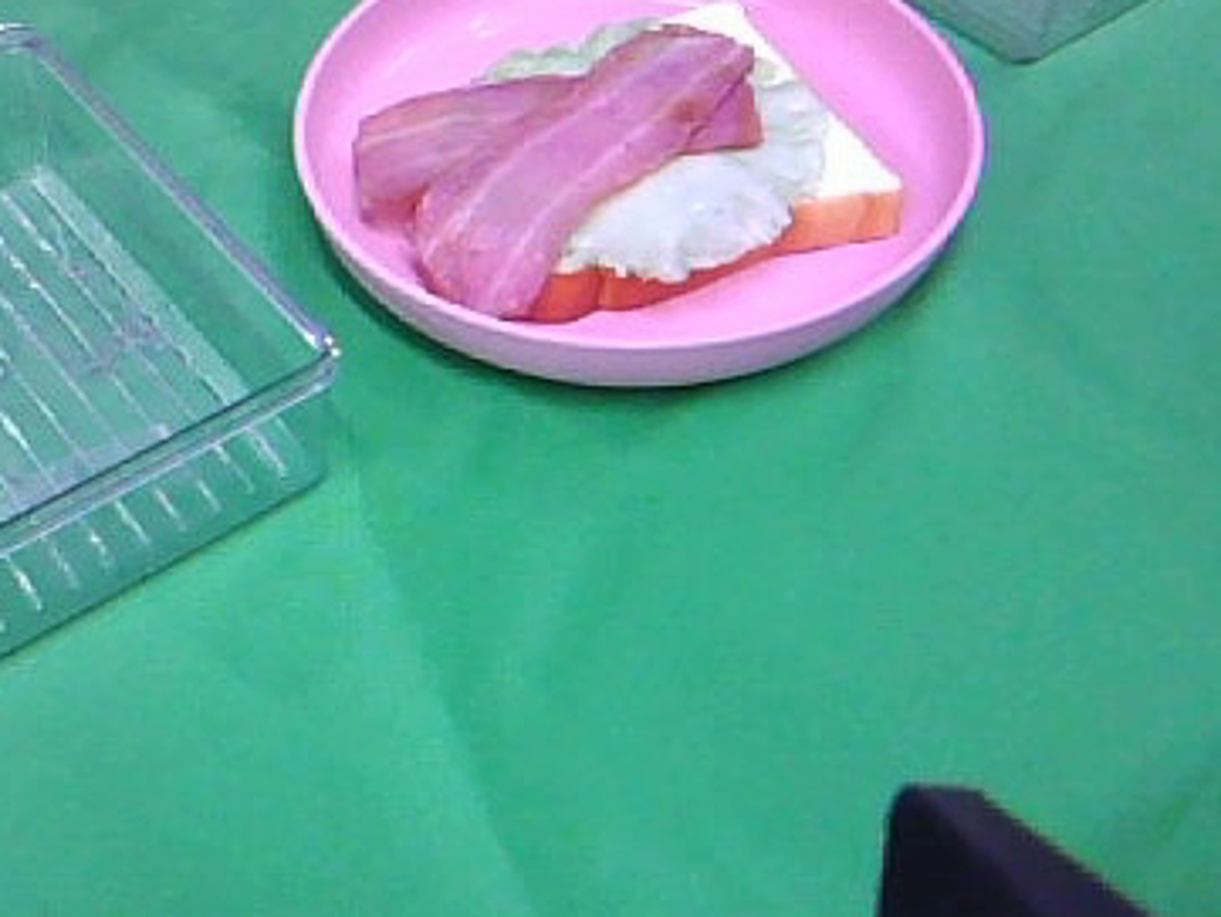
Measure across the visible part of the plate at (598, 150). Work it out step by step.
Physical size ≈ 20.8 cm
Opposite edges: (295, 150), (982, 150)
Size in pixels = 982 - 295 = 687 px
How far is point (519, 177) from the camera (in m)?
0.499
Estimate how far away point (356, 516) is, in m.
0.458
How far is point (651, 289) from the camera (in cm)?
48.6
